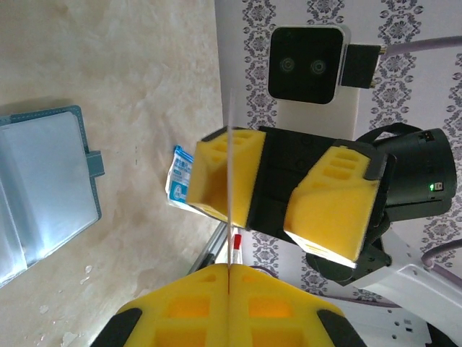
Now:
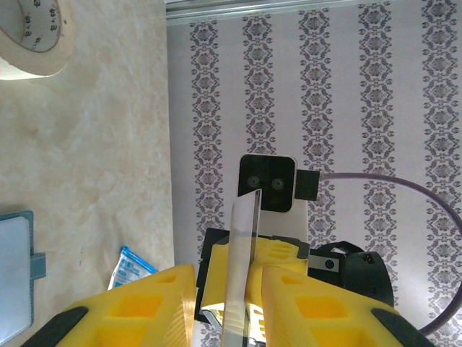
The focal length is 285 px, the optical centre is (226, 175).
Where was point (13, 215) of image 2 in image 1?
[60, 110]
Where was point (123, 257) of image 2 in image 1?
[176, 157]
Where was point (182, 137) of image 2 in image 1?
[230, 23]
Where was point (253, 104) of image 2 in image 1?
out of view
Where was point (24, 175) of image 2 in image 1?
[62, 65]
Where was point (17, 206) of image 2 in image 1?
[62, 100]
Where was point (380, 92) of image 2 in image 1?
out of view
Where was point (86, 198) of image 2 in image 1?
[133, 93]
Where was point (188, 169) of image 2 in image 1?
[237, 62]
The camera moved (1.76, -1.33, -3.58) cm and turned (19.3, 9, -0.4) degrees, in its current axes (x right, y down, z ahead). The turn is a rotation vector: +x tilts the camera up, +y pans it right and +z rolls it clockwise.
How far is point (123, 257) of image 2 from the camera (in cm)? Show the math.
Match in image 1: (176, 157)
Lens distortion: small
With the camera's turn undone = (176, 157) rotated by (-19.3, -9, 0.4) degrees = (125, 256)
Disparity in x = 125 - 123 = 2 px, too small to triangulate
Depth ≈ 41.4 cm
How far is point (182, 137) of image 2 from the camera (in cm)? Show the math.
Match in image 1: (230, 23)
Lens distortion: small
With the camera's turn undone = (230, 23) rotated by (-19.3, -9, 0.4) degrees = (187, 130)
Disparity in y = 130 - 137 = -7 px, too small to triangulate
Depth ≈ 71.3 cm
